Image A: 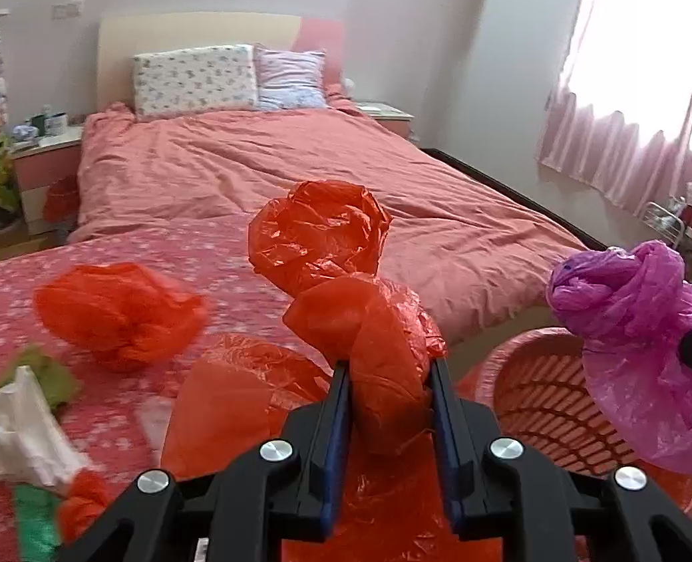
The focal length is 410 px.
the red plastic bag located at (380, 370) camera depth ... 10.8 centimetres
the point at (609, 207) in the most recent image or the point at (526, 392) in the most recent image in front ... The point at (526, 392) in the most recent image
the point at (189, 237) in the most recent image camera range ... 49.1 centimetres
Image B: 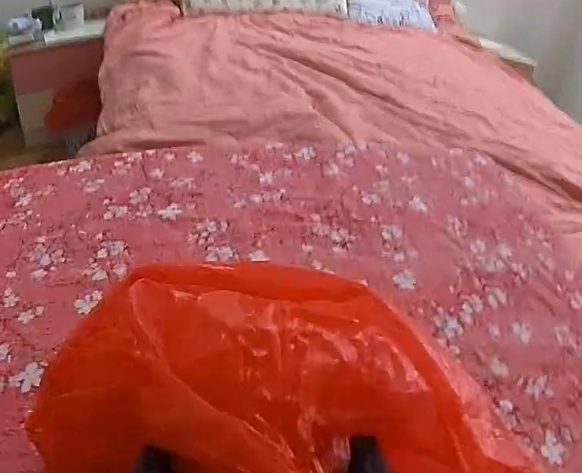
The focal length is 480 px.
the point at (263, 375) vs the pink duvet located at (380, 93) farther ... The pink duvet located at (380, 93)
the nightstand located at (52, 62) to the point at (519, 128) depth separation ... 41.7 centimetres
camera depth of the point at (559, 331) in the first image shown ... 43.1 centimetres
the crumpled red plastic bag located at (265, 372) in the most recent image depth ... 9.7 centimetres
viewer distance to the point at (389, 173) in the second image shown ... 29.9 centimetres
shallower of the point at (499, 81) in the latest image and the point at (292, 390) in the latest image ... The point at (292, 390) in the latest image
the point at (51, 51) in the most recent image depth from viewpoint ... 161.3 centimetres
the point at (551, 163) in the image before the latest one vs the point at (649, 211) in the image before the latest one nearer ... The point at (649, 211) in the image before the latest one
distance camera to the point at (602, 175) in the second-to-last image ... 219.9 centimetres
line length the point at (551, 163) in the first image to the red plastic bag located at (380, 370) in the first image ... 291.1 centimetres
